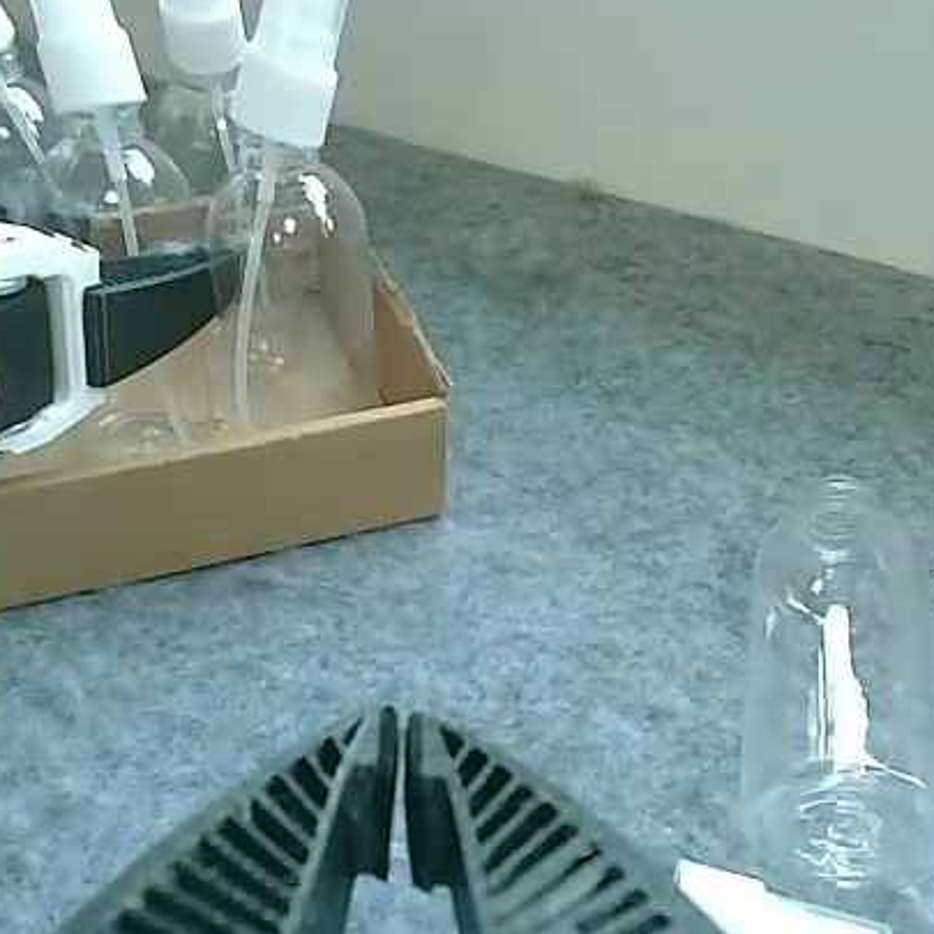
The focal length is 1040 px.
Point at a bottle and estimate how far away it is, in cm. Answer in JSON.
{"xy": [847, 808], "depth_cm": 23.1}
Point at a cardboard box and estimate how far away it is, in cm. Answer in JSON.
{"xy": [63, 520], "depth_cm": 25.9}
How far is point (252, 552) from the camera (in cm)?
28.8
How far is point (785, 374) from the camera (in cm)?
36.1
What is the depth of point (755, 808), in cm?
23.1
